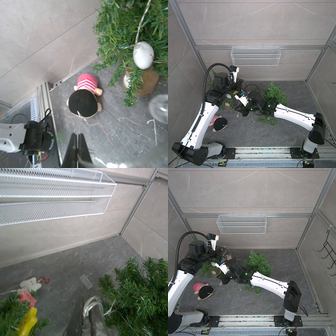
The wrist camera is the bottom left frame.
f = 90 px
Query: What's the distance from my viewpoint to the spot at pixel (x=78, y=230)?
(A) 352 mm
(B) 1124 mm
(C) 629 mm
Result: C
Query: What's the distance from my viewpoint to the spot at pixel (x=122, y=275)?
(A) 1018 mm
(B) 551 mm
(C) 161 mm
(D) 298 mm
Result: D
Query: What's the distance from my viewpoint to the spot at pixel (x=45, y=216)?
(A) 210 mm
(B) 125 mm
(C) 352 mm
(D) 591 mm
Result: C
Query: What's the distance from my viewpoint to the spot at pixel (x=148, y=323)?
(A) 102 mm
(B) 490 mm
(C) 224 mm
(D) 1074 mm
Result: C
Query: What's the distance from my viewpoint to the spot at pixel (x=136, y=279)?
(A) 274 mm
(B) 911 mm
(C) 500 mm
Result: A
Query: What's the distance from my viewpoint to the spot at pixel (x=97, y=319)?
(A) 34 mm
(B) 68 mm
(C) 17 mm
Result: B
